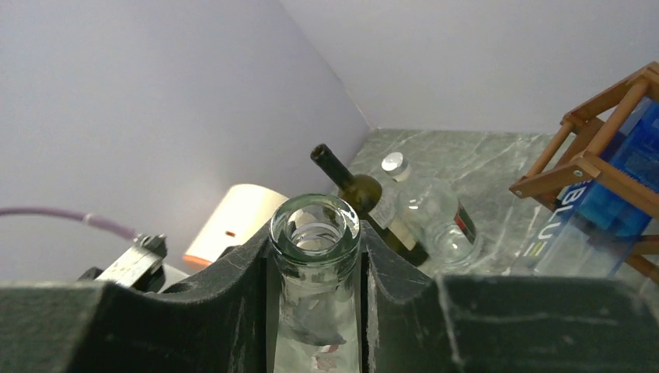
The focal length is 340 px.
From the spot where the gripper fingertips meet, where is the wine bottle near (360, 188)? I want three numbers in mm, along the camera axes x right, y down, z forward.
[43, -13, 361]

